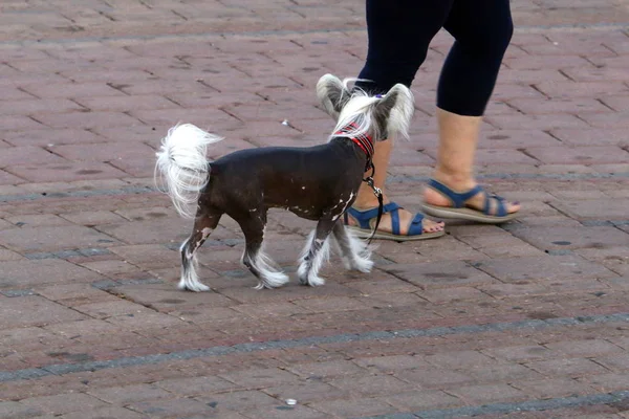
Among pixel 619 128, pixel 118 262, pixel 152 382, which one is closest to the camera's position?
pixel 152 382

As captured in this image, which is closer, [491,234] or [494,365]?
[494,365]

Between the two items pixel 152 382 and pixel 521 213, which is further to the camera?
pixel 521 213

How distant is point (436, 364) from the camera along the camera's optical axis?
812 cm

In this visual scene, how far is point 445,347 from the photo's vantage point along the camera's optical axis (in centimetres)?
839

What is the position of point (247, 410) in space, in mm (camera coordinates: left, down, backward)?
(190, 572, -7344)

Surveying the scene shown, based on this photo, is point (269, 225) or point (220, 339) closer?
point (220, 339)

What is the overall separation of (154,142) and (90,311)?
13.3 ft

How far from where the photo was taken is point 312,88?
14.8m

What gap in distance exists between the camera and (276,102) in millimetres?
14289

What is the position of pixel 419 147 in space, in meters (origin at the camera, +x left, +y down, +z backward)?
(-0.54, -0.32, -13.16)

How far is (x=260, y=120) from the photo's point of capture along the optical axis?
13.6 m

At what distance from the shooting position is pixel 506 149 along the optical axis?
13141 millimetres

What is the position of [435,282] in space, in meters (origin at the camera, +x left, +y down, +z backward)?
(-0.45, 0.27, -9.62)

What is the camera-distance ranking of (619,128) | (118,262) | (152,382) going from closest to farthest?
(152,382)
(118,262)
(619,128)

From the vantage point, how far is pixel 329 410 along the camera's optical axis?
24.2 feet

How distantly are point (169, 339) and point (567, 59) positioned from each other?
8.29m

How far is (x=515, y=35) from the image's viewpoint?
17187mm

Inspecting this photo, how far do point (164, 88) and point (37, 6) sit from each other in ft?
11.0

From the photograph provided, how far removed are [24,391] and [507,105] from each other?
24.2 feet

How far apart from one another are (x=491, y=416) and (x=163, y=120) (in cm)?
629

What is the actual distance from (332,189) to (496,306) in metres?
0.72

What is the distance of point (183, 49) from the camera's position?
16.0 metres
